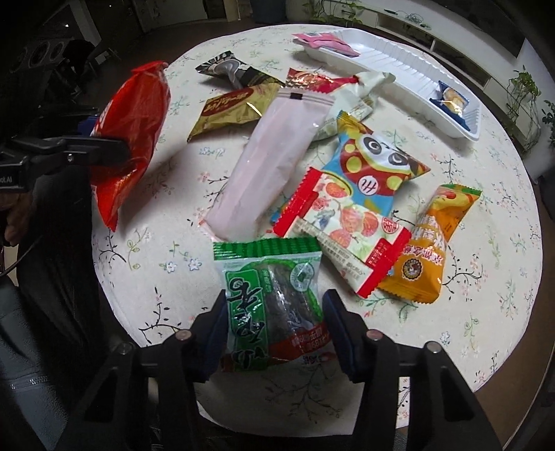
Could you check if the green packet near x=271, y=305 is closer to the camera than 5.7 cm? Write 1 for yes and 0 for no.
0
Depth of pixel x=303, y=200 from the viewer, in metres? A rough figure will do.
roughly 0.12 m
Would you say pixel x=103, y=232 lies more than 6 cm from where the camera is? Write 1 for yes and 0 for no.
1
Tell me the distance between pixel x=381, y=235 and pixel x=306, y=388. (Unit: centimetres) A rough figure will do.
roughly 10 cm
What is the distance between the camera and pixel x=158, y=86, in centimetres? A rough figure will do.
roughly 8 cm
